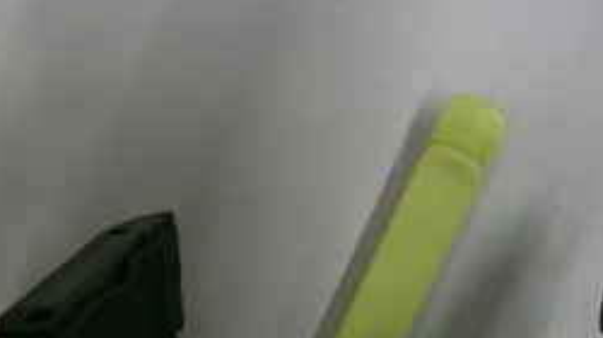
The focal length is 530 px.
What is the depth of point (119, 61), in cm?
11.6
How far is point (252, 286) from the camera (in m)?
0.12
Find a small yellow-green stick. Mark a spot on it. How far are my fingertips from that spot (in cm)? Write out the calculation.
Where the fingertips would meet: pixel (389, 259), depth ≈ 11.4 cm
Small yellow-green stick: pixel (442, 187), depth ≈ 10.7 cm
Forward = object depth - fingertip depth = 10.7 - 11.4 = -0.7 cm
Right of the fingertips ≈ 1.0 cm
Down from the fingertips ≈ -1.5 cm
Total distance = sqrt(forward^2 + right^2 + down^2) = sqrt((-0.7)^2 + 1.0^2 + (-1.5)^2) = 1.9 cm
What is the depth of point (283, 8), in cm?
11.5
